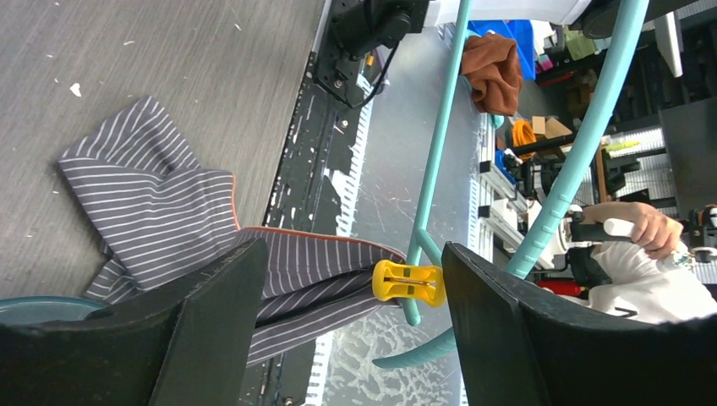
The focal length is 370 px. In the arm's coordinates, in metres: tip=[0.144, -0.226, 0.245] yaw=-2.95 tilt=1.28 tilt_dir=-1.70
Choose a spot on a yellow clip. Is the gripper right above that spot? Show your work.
Yellow clip: at (402, 281)
Going straight down, the gripper lands at: (150, 278)
Offset right in the image: about 0.026 m
Offset up in the image: about -0.011 m
Image right, in the arm's axes = (cos(yaw), sin(yaw)) = (cos(-2.95), sin(-2.95)) = (-0.982, -0.190)
Image up, in the arm's axes = (-sin(yaw), cos(yaw)) = (0.190, -0.982)
Move = offset right * image right + offset up * image up = 0.026 * (-0.982, -0.190) + (-0.011) * (0.190, -0.982) = (-0.028, 0.006) m
Goal = tip + move = (0.144, -0.226) + (-0.028, 0.006) = (0.116, -0.220) m
Length of the move = sqrt((-0.028)^2 + 0.006^2) = 0.029 m
Lined up (within 0.02 m)? 0.029 >= 0.02, so no
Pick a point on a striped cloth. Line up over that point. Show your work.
Striped cloth: at (155, 200)
Going straight down, the gripper lands at: (150, 278)
Offset right in the image: about -0.013 m
Offset up in the image: about 0.060 m
Image right, in the arm's axes = (cos(yaw), sin(yaw)) = (cos(-2.95), sin(-2.95)) = (-0.982, -0.190)
Image up, in the arm's axes = (-sin(yaw), cos(yaw)) = (0.190, -0.982)
Move = offset right * image right + offset up * image up = -0.013 * (-0.982, -0.190) + 0.060 * (0.190, -0.982) = (0.024, -0.056) m
Goal = tip + move = (0.144, -0.226) + (0.024, -0.056) = (0.168, -0.282) m
Length of the move = sqrt(0.024^2 + (-0.056)^2) = 0.061 m
Lined up before the move (within 0.02 m)? 0.061 >= 0.02, so no
